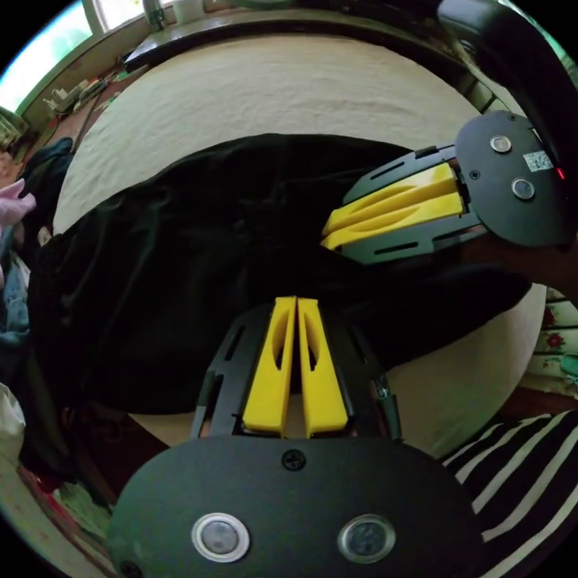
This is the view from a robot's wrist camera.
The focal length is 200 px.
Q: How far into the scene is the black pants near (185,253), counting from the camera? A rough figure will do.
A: 0.21 m
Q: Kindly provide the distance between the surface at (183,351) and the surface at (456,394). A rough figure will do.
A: 0.36 m
